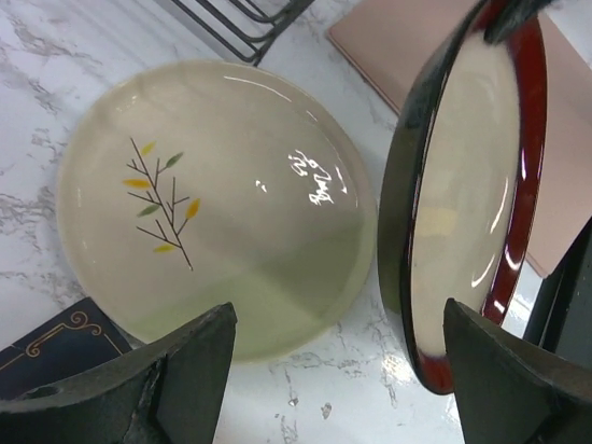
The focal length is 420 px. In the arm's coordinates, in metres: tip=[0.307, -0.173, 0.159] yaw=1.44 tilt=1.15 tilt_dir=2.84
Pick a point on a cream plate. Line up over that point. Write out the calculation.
Cream plate: pixel (212, 188)
Going straight down, the gripper lands at: (260, 337)
Offset right in the picture ≈ -0.038 m
Offset up in the picture ≈ 0.099 m
Picture right, in the arm's axes = (cos(yaw), sin(yaw)) = (cos(1.44), sin(1.44)) = (0.130, 0.991)
Picture up, in the arm's axes = (-sin(yaw), cos(yaw)) = (-0.991, 0.130)
Move = offset right × picture right + offset up × picture up = -0.038 × (0.130, 0.991) + 0.099 × (-0.991, 0.130) = (-0.103, -0.025) m
New position = tip + move = (0.307, -0.173) + (-0.103, -0.025) = (0.204, -0.198) m
Distance to move = √((-0.103)² + (-0.025)²) = 0.106 m
Lined up to begin with (within 0.02 m)? 0.106 ≥ 0.02, so no
